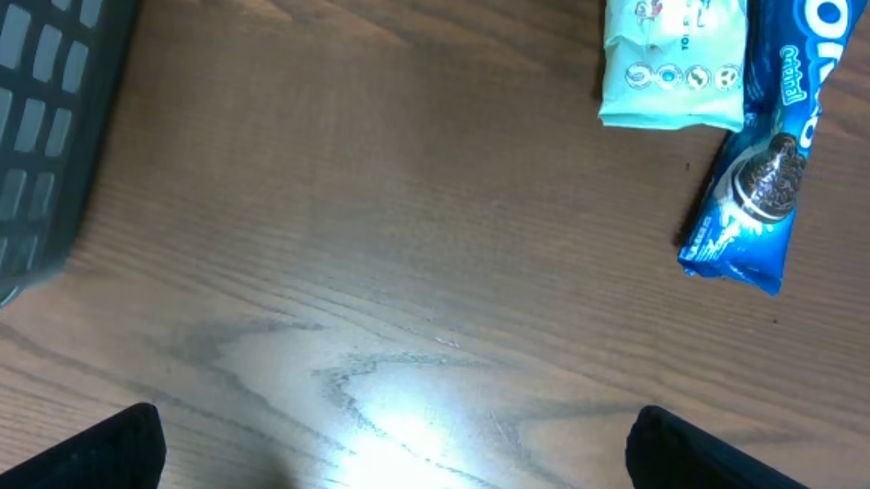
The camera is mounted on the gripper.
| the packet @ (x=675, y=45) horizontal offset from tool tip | right: 15.2 cm |
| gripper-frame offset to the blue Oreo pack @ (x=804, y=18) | right: 20.9 cm; up: 7.4 cm; forward: 20.2 cm |
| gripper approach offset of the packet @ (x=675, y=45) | 21.2 cm |
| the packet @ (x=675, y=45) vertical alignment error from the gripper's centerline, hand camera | up: 6.1 cm |
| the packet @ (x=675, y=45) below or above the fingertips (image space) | above |
